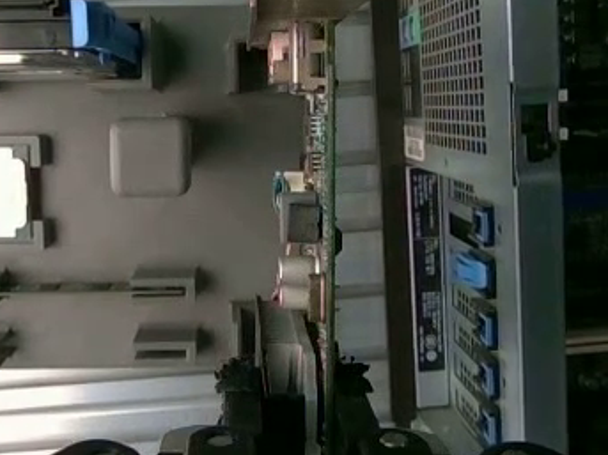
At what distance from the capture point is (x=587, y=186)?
15.81 inches

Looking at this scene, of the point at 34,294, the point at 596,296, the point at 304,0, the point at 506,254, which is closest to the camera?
the point at 304,0

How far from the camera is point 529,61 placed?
23.6 centimetres

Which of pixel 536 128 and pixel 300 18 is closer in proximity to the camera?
pixel 300 18

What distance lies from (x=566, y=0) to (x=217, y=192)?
21.9cm

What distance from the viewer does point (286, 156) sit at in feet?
1.306

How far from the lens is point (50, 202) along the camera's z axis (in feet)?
1.274

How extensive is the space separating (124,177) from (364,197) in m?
0.185

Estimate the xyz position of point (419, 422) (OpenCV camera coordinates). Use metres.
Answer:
(0.066, 0.112, 0.415)

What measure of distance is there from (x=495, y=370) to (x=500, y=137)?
0.091 m

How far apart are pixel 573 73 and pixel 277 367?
1.003 feet

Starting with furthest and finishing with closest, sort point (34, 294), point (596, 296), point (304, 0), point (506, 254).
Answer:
point (596, 296) → point (34, 294) → point (506, 254) → point (304, 0)

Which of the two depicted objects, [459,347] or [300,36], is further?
[459,347]

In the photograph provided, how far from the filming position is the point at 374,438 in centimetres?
11.6

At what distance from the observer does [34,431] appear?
0.418 metres

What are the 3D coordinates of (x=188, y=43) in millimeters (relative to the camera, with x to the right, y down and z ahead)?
(-65, -103, 382)

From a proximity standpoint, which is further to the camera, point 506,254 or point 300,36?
point 506,254

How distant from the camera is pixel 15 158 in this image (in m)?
0.368

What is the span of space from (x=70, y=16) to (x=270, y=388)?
0.510ft

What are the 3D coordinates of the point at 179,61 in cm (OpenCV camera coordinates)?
(-7.0, -9.4, 38.3)

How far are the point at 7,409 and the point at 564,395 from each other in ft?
1.041

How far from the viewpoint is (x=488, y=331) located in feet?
0.905

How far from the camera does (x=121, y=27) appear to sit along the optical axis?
286 millimetres
